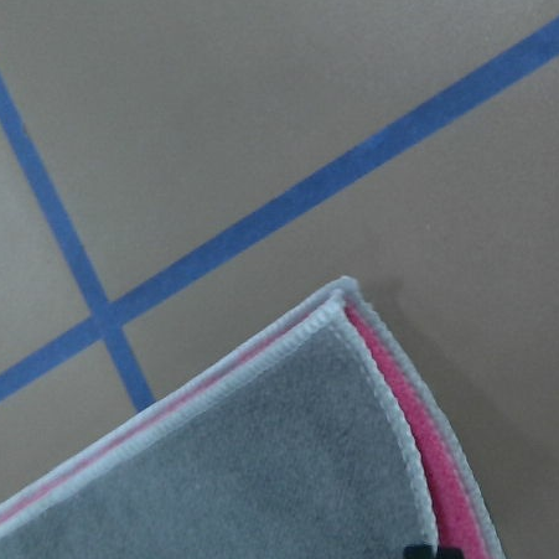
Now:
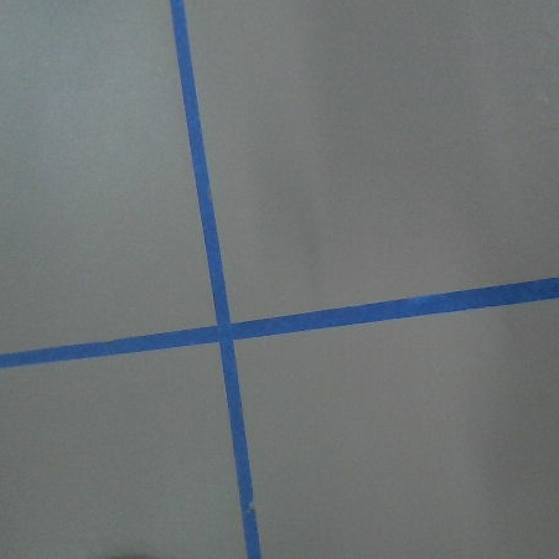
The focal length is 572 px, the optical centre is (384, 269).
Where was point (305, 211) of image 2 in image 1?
[167, 92]
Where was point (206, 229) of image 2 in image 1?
[37, 185]
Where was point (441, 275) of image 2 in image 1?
[394, 91]
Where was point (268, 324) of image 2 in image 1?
[165, 280]
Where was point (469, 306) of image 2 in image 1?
[451, 118]
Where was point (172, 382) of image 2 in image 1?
[55, 430]
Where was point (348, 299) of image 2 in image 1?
[270, 190]
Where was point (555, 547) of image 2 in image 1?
out of view
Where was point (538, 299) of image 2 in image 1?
[552, 58]
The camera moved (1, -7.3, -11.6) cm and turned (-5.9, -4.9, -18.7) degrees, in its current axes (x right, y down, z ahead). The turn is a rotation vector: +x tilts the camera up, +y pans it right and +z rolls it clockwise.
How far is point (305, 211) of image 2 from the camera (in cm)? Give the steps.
In image 1: (167, 92)
Lens distortion: small
Corrected for the turn = (167, 92) rotated by (5.9, 4.9, 18.7) degrees = (291, -23)
Parallax in y = -23 - 211 = -234 px
Pixels from centre = -23 - 269 = -292 px
Depth = (focal length · move down - pixels from centre · move ahead) / parallax = (572 · (-7.3) - (-292) · (-11.6)) / (-234) = (-4175.6 - 3387.2) / (-234) = -7562.8 / (-234) = 32.3 cm
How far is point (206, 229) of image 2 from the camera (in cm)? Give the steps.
In image 1: (37, 185)
Lens distortion: small
Corrected for the turn = (37, 185) rotated by (5.9, 4.9, 18.7) degrees = (144, 31)
Parallax in y = 31 - 229 = -198 px
Pixels from centre = 31 - 269 = -238 px
Depth = (focal length · move down - pixels from centre · move ahead) / parallax = (572 · (-7.3) - (-238) · (-11.6)) / (-198) = (-4175.6 - 2760.8) / (-198) = -6936.4 / (-198) = 35.0 cm
